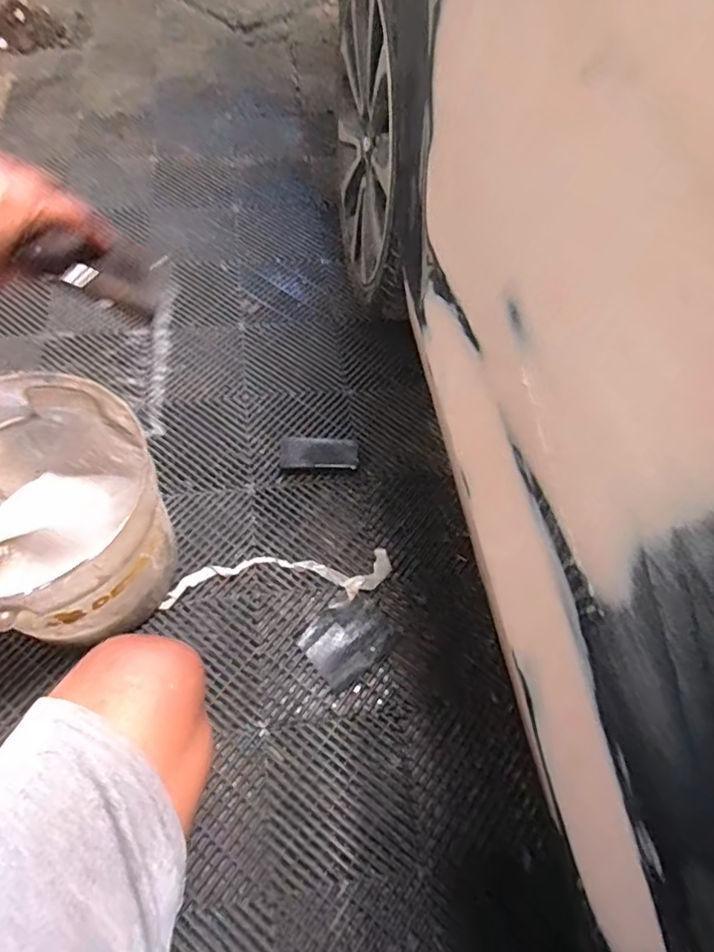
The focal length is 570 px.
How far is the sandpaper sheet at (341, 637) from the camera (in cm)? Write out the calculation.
Edges: (313, 667), (384, 611)
True span ≈ 14.5 cm
Apparent span = sqrt((384 - 313)^2 + (667 - 611)^2) = 90 px
Distance = focal length * true span / apparent span = 570 * 14.5 / 90 = 91.8 cm
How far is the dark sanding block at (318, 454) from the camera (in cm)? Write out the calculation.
Edges: (278, 454), (358, 454)
True span ≈ 15.1 cm
Apparent span = 358 - 278 = 80 px
Distance = focal length * true span / apparent span = 570 * 15.1 / 80 = 107.6 cm
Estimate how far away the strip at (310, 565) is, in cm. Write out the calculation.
Edges: (174, 587), (391, 571)
True span ≈ 36.0 cm
Apparent span = sqrt((391 - 174)^2 + (587 - 571)^2) = 218 px
Distance = focal length * true span / apparent span = 570 * 36.0 / 218 = 94.1 cm
